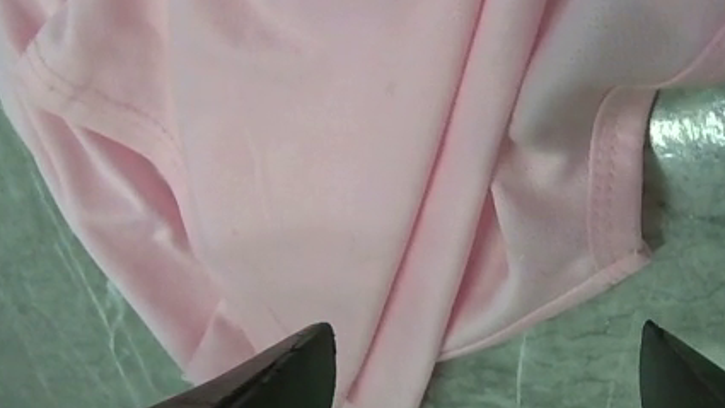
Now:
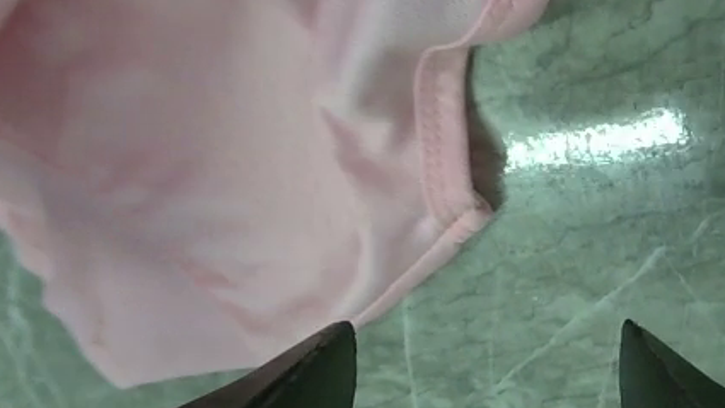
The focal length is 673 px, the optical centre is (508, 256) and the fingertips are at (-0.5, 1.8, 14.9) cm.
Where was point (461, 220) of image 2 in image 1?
[619, 262]
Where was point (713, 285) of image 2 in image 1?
out of view
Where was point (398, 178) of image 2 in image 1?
[561, 212]
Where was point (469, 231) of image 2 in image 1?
[624, 273]
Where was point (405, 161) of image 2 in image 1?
[572, 196]
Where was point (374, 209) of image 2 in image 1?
[529, 240]
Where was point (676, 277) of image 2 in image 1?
out of view
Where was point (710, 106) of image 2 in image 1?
out of view
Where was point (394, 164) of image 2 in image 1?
[560, 198]
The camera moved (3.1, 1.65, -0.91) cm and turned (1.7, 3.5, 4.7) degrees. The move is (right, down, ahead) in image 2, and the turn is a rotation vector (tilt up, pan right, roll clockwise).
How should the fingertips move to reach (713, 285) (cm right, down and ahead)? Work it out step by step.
Same point in image 1: out of view, so can't triangulate
Depth ≈ 18.8 cm
Right of the camera = (x - centre x) * depth / focal length = (713 - 508) * 18.8 / 673 = 5.7 cm
Down from the camera = (y - centre y) * depth / focal length = (285 - 256) * 18.8 / 673 = 0.8 cm
From the fingertips = (right, down, depth) - fingertips = (5.7, 0.8, 18.8) - (-0.5, 1.8, 14.9) = (6.2, -1.0, 3.9) cm
Between the fingers? no
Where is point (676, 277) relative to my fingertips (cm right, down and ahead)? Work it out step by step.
Same point in image 1: out of view, so can't triangulate
Depth ≈ 19.2 cm
Right of the camera = (x - centre x) * depth / focal length = (676 - 508) * 19.2 / 673 = 4.8 cm
Down from the camera = (y - centre y) * depth / focal length = (277 - 256) * 19.2 / 673 = 0.6 cm
From the fingertips = (right, down, depth) - fingertips = (4.8, 0.6, 19.2) - (-0.5, 1.8, 14.9) = (5.3, -1.2, 4.3) cm
Between the fingers? no
